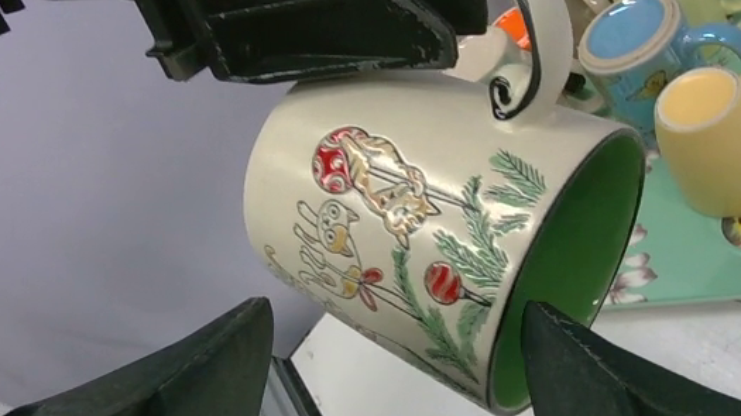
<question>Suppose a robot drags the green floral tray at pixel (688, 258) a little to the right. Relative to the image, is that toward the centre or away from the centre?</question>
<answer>Away from the centre.</answer>
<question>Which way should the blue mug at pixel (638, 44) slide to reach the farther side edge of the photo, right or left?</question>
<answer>Left.</answer>
